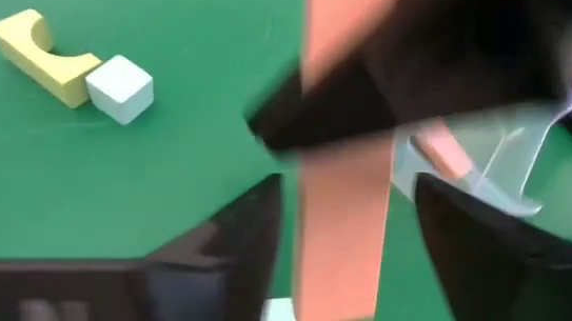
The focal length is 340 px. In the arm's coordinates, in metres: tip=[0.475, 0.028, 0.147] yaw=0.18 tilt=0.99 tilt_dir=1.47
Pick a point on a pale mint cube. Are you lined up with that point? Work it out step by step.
Pale mint cube: at (119, 89)
Where the gripper would land if lowered vertically: (343, 198)
Offset right in the image ≈ -0.102 m
Offset up in the image ≈ 0.100 m
Image right, in the arm's axes = (cos(yaw), sin(yaw)) = (cos(0.18), sin(0.18)) = (0.984, 0.179)
Image up, in the arm's axes = (-sin(yaw), cos(yaw)) = (-0.179, 0.984)
Move = offset right * image right + offset up * image up = -0.102 * (0.984, 0.179) + 0.100 * (-0.179, 0.984) = (-0.118, 0.080) m
Goal = tip + move = (0.475, 0.028) + (-0.118, 0.080) = (0.357, 0.108) m
Length of the move = sqrt((-0.118)^2 + 0.080^2) = 0.143 m
Lined up (within 0.02 m)? 0.143 >= 0.02, so no
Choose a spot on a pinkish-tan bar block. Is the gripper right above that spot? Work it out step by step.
Pinkish-tan bar block: at (339, 226)
Where the gripper would land if lowered vertically: (343, 198)
Offset right in the image ≈ 0.003 m
Offset up in the image ≈ -0.007 m
Image right, in the arm's axes = (cos(yaw), sin(yaw)) = (cos(0.18), sin(0.18)) = (0.984, 0.179)
Image up, in the arm's axes = (-sin(yaw), cos(yaw)) = (-0.179, 0.984)
Move = offset right * image right + offset up * image up = 0.003 * (0.984, 0.179) + (-0.007) * (-0.179, 0.984) = (0.004, -0.006) m
Goal = tip + move = (0.475, 0.028) + (0.004, -0.006) = (0.479, 0.022) m
Length of the move = sqrt(0.004^2 + (-0.006)^2) = 0.007 m
Lined up (within 0.02 m)? 0.007 < 0.02, so yes
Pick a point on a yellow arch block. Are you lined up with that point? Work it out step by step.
Yellow arch block: at (40, 53)
Where the gripper would land if lowered vertically: (343, 198)
Offset right in the image ≈ -0.151 m
Offset up in the image ≈ 0.115 m
Image right, in the arm's axes = (cos(yaw), sin(yaw)) = (cos(0.18), sin(0.18)) = (0.984, 0.179)
Image up, in the arm's axes = (-sin(yaw), cos(yaw)) = (-0.179, 0.984)
Move = offset right * image right + offset up * image up = -0.151 * (0.984, 0.179) + 0.115 * (-0.179, 0.984) = (-0.169, 0.086) m
Goal = tip + move = (0.475, 0.028) + (-0.169, 0.086) = (0.306, 0.114) m
Length of the move = sqrt((-0.169)^2 + 0.086^2) = 0.190 m
Lined up (within 0.02 m)? 0.190 >= 0.02, so no
